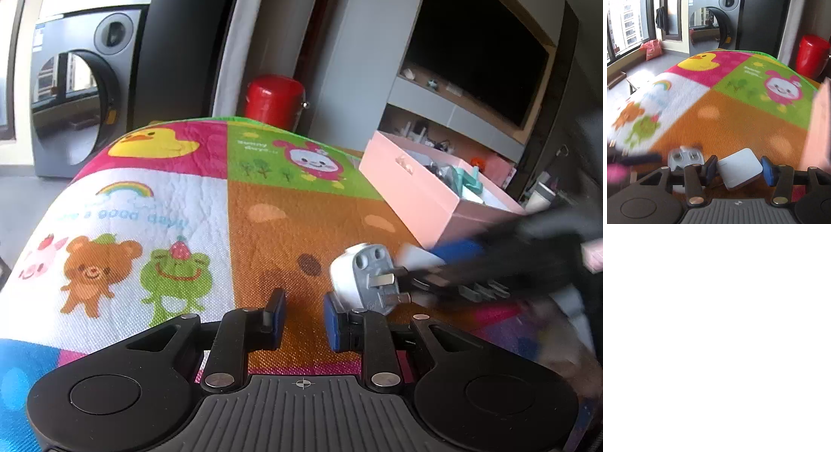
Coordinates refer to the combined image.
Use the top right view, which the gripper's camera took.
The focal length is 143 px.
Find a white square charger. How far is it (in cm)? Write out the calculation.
Location: (739, 170)
Edges: (721, 178), (758, 160)
Apparent size = √((758 - 721)² + (178 - 160)²) = 41 px
Physical size ≈ 3.7 cm
Distance = focal length × physical size / apparent size = 143 × 3.7 / 41 = 12.9 cm
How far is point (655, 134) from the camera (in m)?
0.186
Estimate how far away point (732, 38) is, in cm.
108.7
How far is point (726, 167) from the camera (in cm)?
12.5
